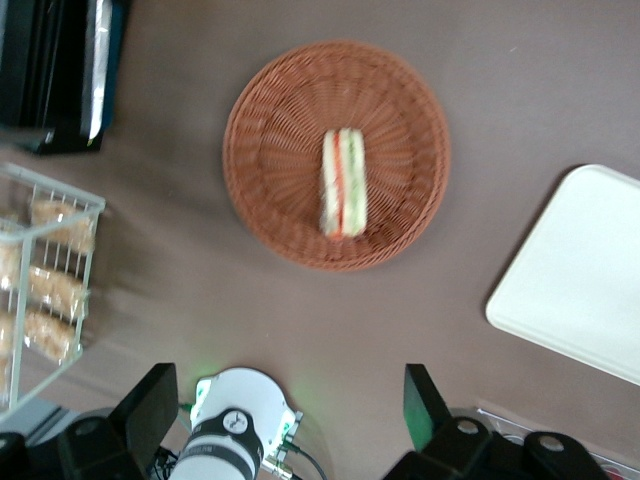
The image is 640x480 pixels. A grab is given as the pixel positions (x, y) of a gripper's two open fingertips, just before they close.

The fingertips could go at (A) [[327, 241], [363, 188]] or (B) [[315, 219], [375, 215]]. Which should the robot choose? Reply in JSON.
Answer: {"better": "B", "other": "slips"}

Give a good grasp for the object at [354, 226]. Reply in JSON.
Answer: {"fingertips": [[313, 208], [376, 212]]}

